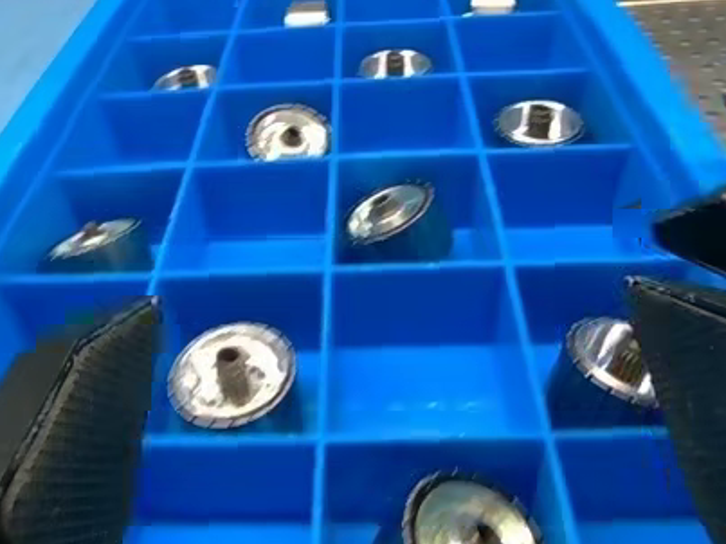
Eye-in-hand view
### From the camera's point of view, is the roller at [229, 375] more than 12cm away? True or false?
True

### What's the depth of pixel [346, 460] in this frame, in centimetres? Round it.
Roughly 17cm

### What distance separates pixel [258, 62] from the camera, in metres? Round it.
Roughly 0.33m

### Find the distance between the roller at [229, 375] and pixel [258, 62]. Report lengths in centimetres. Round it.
Roughly 19cm

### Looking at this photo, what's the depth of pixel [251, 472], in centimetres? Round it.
Roughly 17cm

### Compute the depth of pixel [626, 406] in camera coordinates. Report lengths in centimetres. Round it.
Roughly 18cm

